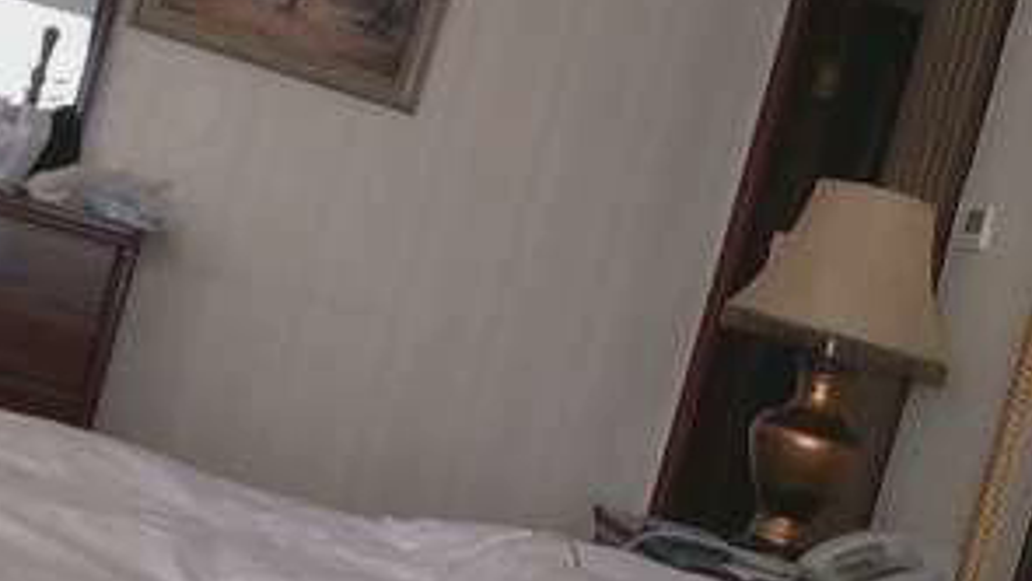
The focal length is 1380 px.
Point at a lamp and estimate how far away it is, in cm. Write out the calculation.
Pixel: (844, 288)
Opposite edges: (820, 184), (845, 480)
Size in pixels = sqrt((845 - 820)^2 + (480 - 184)^2) = 297 px
Actual size: about 57.5 cm
Depth = focal length * actual size / size in pixels = 1380 * 57.5 / 297 = 267.2 cm
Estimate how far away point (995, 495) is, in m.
2.42
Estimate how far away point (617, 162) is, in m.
3.94
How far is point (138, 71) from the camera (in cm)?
372.3
